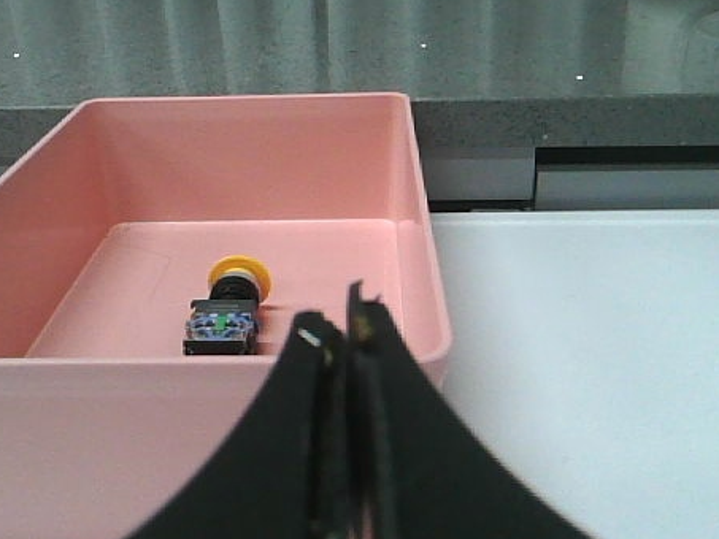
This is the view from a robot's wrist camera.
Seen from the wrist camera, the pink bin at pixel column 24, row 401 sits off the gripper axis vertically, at 11.6 cm down.
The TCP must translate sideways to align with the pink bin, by 11.6 cm to the left.
